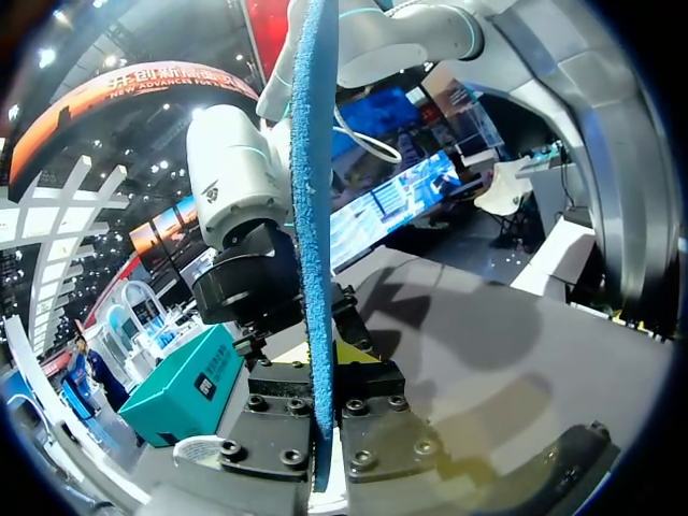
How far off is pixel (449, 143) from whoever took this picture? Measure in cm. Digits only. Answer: 352.0
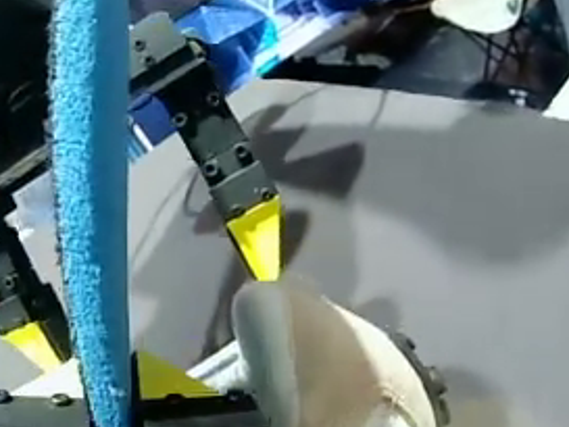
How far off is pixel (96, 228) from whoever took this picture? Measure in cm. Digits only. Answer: 5.7
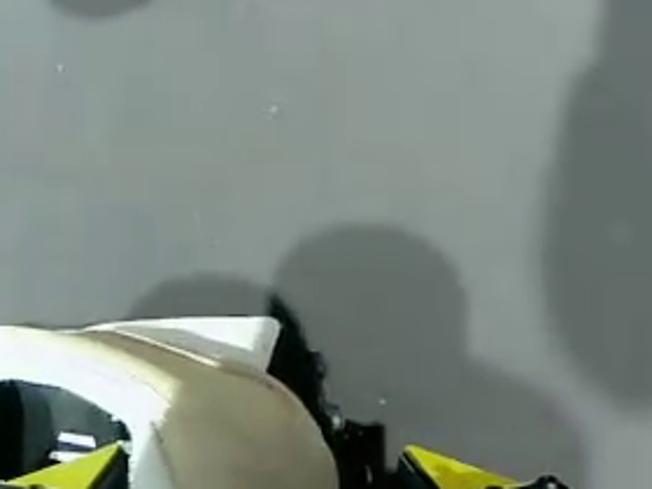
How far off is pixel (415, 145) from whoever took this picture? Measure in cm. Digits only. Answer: 19.0
